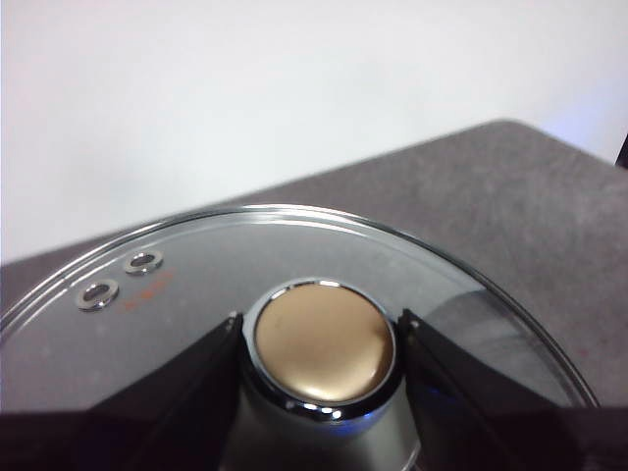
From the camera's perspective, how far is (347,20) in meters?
0.718

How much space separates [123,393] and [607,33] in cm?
127.0

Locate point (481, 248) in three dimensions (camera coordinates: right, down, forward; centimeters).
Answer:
(24.5, 1.9, 68.5)

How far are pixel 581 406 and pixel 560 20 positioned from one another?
1.023 meters

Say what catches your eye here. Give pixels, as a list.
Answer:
- glass lid [294,256]

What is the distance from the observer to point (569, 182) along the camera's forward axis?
83.7 cm

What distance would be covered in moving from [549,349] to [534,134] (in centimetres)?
94.2

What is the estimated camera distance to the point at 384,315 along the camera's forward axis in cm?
12.1

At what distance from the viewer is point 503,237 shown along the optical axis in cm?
70.7

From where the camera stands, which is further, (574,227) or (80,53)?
(574,227)

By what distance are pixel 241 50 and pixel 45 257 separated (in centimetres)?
43.1

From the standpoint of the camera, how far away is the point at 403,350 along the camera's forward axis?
116mm

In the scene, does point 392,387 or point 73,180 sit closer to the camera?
point 392,387

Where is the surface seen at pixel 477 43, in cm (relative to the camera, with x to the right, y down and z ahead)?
(30.3, -37.5, 87.1)

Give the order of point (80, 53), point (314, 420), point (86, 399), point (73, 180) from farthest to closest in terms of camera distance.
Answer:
1. point (73, 180)
2. point (80, 53)
3. point (86, 399)
4. point (314, 420)

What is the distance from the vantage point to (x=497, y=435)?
0.232 feet

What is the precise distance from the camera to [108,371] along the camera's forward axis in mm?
150

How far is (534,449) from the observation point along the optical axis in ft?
0.200
